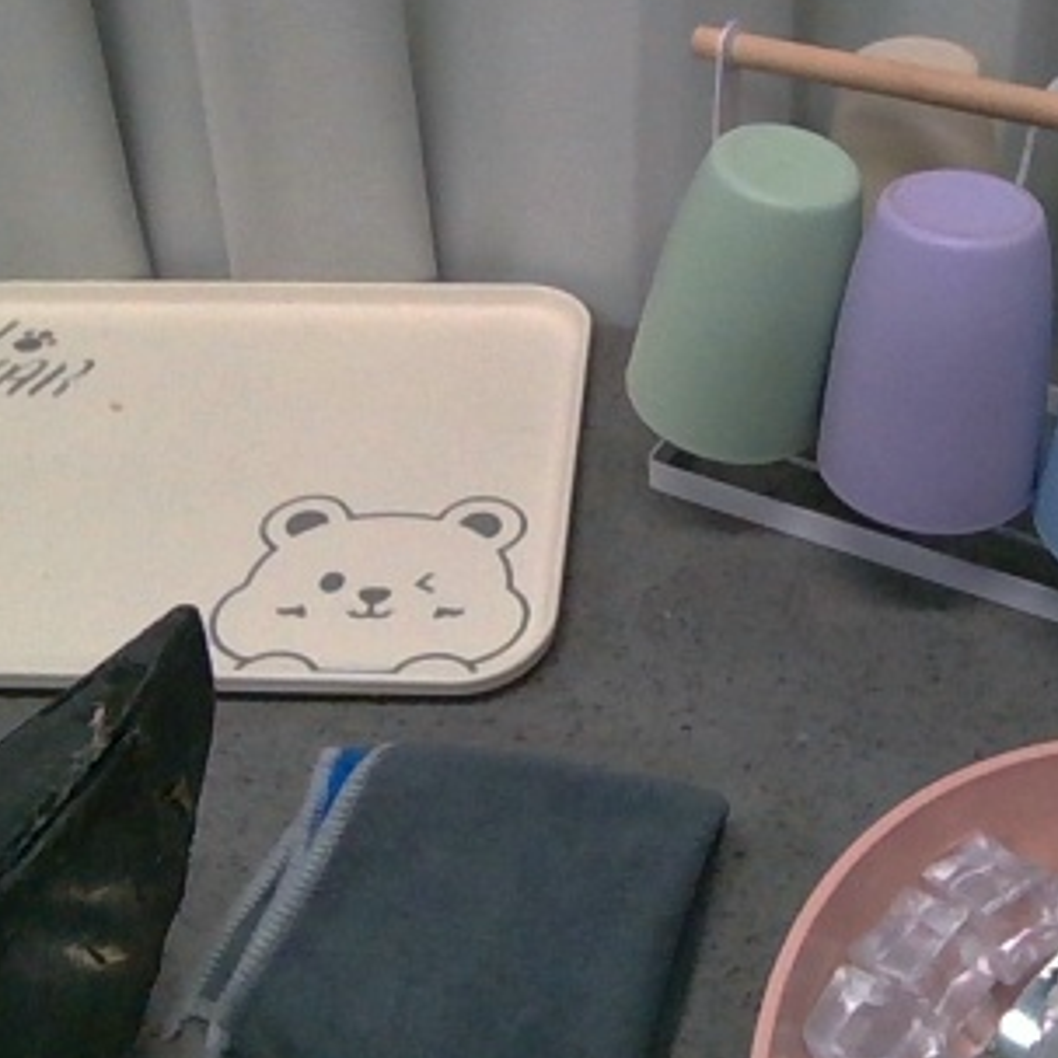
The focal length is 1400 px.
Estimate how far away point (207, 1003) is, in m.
0.366
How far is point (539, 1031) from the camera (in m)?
0.354
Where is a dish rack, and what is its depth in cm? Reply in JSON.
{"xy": [1000, 567], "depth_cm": 50.5}
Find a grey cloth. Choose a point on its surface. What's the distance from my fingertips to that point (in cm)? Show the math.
Where the fingertips would meet: at (749, 643), depth ≈ 10.0 cm
Grey cloth: at (448, 975), depth ≈ 36.8 cm
Ahead = object depth - fingertip depth = 36.8 - 10.0 = 26.8 cm
Right of the fingertips ≈ -5.9 cm
Down from the fingertips ≈ 14.9 cm
Distance = √(ahead² + right² + down²) = √(26.8² + (-5.9)² + 14.9²) = 31.2 cm
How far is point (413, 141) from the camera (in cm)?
65.9
